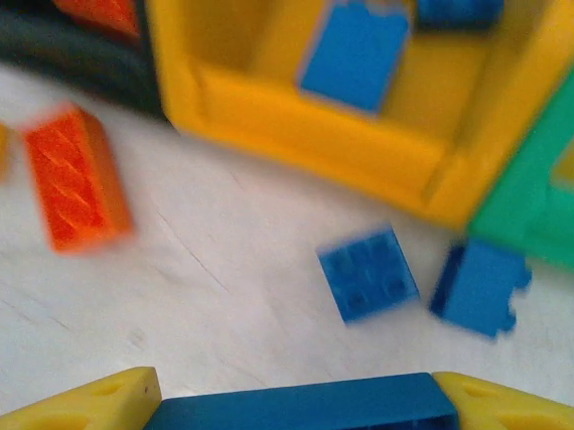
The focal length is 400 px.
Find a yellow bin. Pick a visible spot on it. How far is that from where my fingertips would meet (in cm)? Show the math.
Where the fingertips would meet: pixel (295, 392), depth ≈ 9.3 cm
Yellow bin: pixel (467, 95), depth ≈ 16.8 cm
Forward = object depth - fingertip depth = 16.8 - 9.3 = 7.5 cm
Right of the fingertips ≈ 7.5 cm
Down from the fingertips ≈ -9.8 cm
Straight-line distance = sqrt(forward^2 + right^2 + down^2) = sqrt(7.5^2 + 7.5^2 + (-9.8)^2) = 14.4 cm
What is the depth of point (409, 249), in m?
0.172
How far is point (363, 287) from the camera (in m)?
0.156
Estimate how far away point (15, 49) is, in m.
0.174
